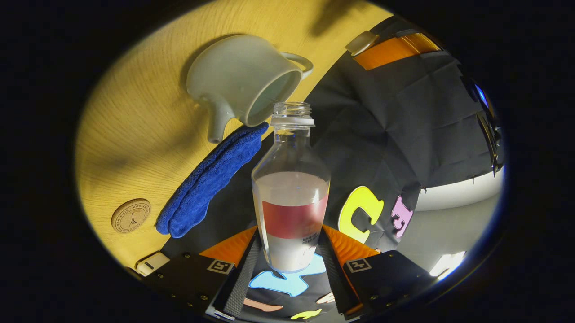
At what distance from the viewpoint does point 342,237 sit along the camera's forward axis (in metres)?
0.099

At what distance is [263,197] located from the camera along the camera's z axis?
8.6 cm

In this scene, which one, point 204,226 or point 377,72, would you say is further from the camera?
point 377,72

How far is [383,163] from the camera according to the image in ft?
2.263

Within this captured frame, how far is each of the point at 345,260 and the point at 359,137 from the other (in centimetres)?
67.0

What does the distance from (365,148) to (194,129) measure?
27.73 inches

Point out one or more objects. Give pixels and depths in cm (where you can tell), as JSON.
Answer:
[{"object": "coaster", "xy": [130, 215]}, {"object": "teapot", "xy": [242, 81], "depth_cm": 5.2}, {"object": "bottle", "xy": [292, 188], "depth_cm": 8.2}]

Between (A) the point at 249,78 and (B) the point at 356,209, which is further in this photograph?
(B) the point at 356,209

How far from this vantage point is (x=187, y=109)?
0.085m

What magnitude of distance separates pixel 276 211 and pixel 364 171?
67.3 cm

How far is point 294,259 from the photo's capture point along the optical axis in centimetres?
10.1

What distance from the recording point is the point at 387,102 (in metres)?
0.536

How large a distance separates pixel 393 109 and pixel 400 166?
1.315 ft

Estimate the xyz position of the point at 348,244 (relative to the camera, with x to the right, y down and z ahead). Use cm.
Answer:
(4.4, 6.7, 8.6)

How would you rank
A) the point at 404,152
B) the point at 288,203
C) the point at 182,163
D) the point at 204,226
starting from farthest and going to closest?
the point at 404,152, the point at 204,226, the point at 182,163, the point at 288,203

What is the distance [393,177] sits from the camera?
0.715 meters

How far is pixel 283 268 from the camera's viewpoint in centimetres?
10.8

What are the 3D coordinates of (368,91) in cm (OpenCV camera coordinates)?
(38.3, -40.8, 53.3)
